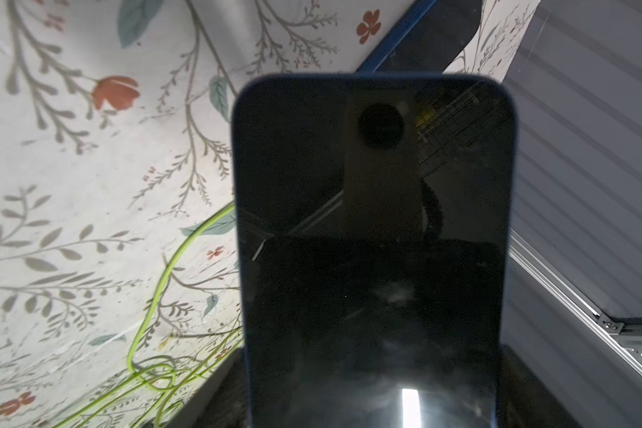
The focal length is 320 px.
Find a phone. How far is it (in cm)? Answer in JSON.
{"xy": [385, 389], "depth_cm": 8.7}
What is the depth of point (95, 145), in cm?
9.8
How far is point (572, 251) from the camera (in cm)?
62.1
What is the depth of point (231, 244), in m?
0.19
